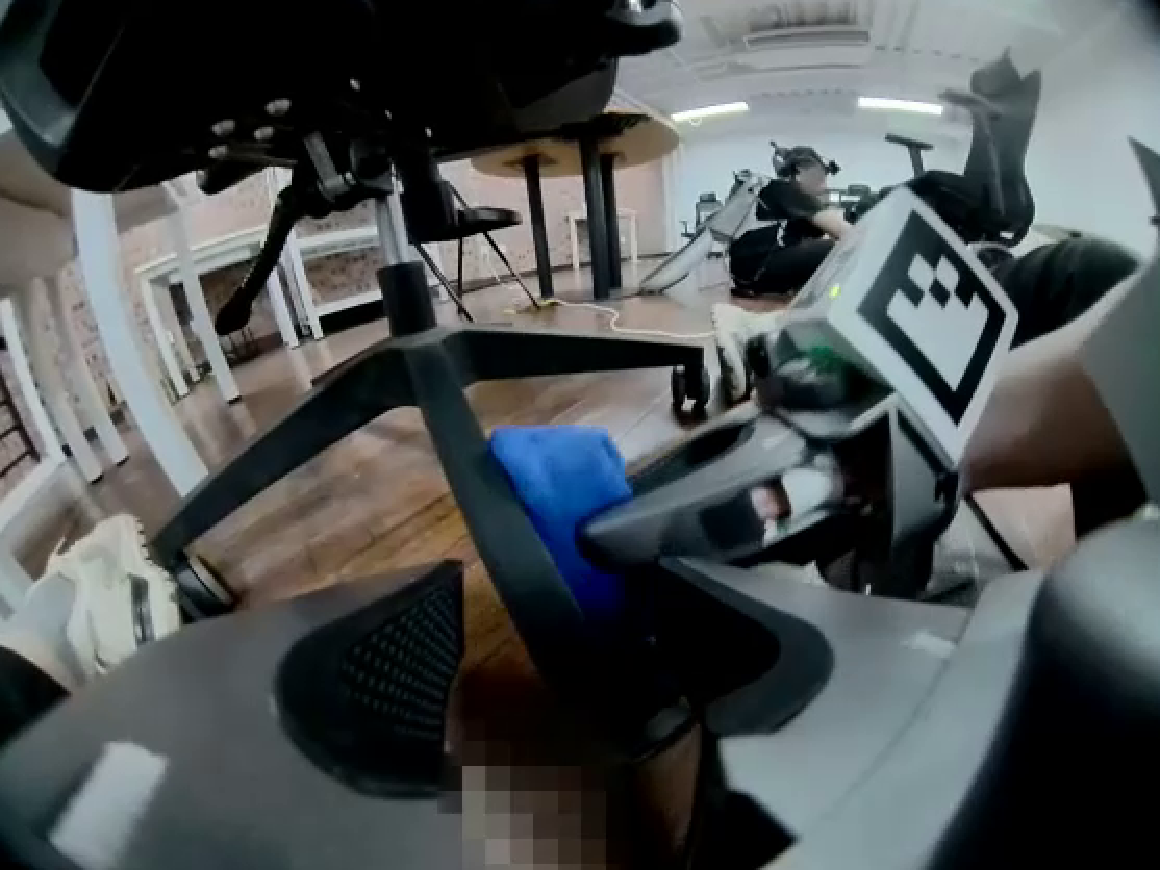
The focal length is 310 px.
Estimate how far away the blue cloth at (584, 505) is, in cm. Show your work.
Real size ≈ 4.7 cm
Opposite edges: (537, 532), (626, 482)
Apparent size = √((626 - 537)² + (532 - 482)²) = 102 px
Depth = focal length · real size / apparent size = 310 · 4.7 / 102 = 14.3 cm
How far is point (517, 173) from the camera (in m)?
1.52
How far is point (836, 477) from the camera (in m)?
0.08
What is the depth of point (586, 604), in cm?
13.0
